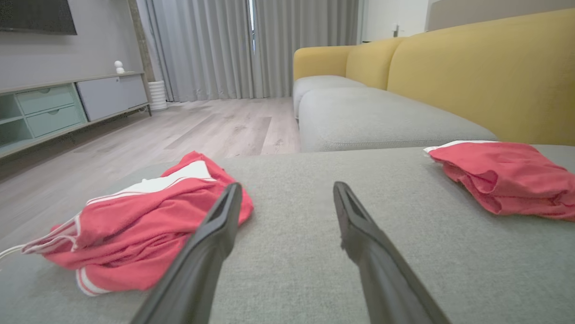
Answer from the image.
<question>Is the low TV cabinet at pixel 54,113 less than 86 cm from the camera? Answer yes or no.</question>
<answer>no</answer>
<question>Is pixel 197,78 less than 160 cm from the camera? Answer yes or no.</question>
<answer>no</answer>
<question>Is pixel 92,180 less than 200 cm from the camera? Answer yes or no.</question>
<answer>yes</answer>
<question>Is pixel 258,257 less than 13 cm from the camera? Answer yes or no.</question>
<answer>no</answer>
